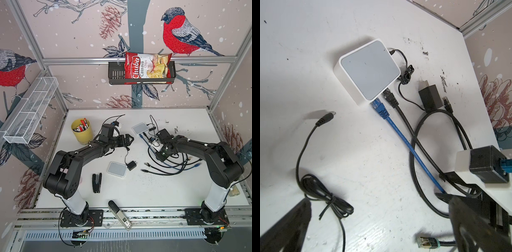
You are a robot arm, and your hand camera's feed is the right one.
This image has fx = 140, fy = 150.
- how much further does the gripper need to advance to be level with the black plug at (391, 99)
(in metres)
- 0.176 m.
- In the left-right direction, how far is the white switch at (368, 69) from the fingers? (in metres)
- 0.014 m to the left.
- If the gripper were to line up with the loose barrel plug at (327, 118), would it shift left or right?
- Left.
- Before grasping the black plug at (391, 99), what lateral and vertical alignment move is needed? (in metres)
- 0.024 m to the right, 0.011 m up.
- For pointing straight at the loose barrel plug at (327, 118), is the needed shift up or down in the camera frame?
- Up.
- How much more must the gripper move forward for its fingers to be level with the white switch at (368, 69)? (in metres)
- 0.164 m.
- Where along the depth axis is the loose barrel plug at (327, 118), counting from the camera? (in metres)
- 0.169 m.
